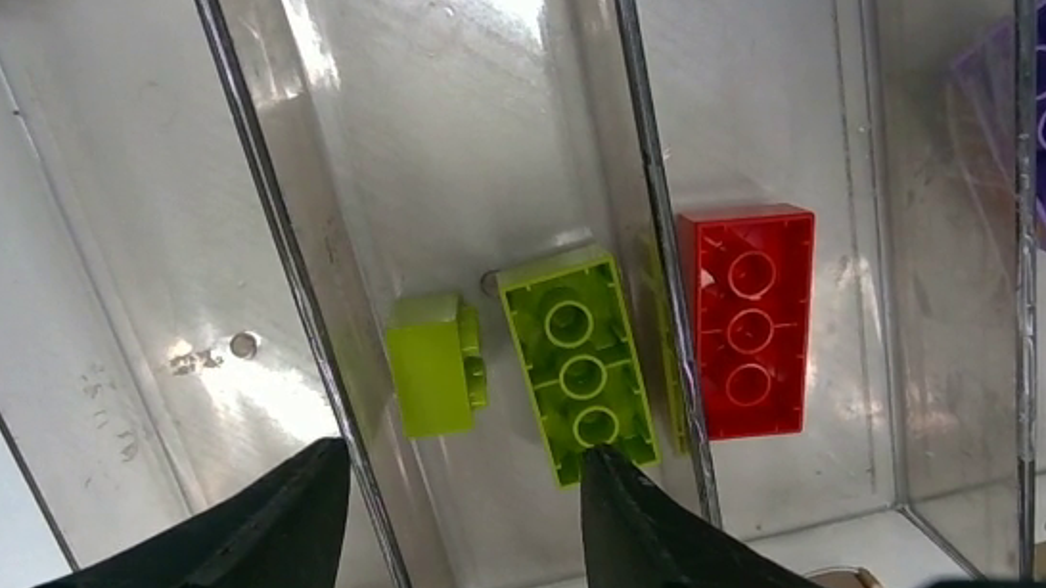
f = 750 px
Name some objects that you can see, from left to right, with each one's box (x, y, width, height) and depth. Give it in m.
green toy brick: [385, 293, 104, 146], 0.193 m
green toy brick: [498, 245, 161, 241], 0.207 m
red toy brick: [678, 205, 136, 236], 0.200 m

